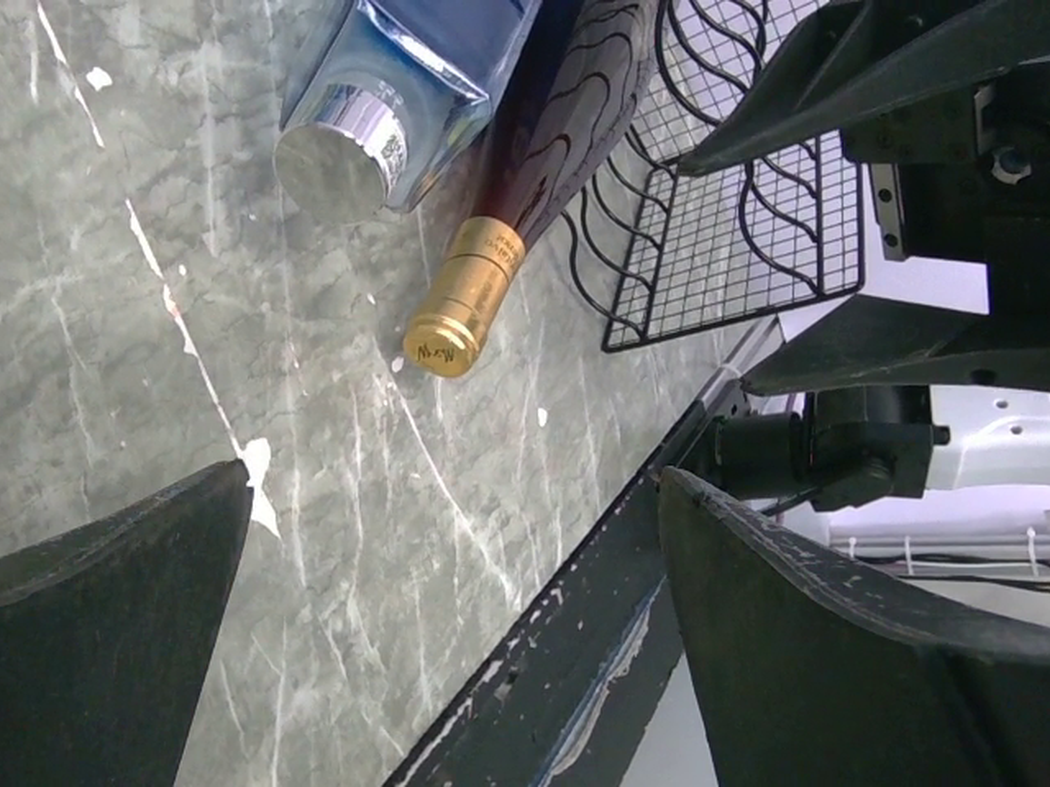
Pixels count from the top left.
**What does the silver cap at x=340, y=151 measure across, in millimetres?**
The true width of the silver cap at x=340, y=151 is 31 millimetres.

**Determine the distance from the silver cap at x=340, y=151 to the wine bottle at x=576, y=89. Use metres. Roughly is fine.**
Taking depth into account, the silver cap at x=340, y=151 and the wine bottle at x=576, y=89 are 0.17 metres apart.

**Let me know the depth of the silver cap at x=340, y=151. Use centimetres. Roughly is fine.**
Measured from the camera, the silver cap at x=340, y=151 is 19 centimetres away.

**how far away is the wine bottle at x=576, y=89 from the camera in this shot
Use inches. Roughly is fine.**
The wine bottle at x=576, y=89 appears at a camera distance of 13 inches.

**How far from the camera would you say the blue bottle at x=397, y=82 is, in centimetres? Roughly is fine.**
From where the picture was taken, the blue bottle at x=397, y=82 is about 21 centimetres away.

